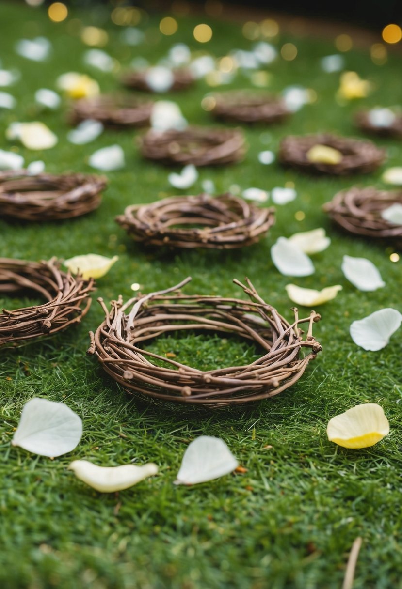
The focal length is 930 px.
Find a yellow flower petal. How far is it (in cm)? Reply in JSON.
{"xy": [359, 426], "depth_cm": 58.0}
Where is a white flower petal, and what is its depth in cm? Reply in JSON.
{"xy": [111, 475], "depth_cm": 53.8}
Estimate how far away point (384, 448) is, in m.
0.59
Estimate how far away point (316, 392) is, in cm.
64.3
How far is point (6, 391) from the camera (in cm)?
62.6
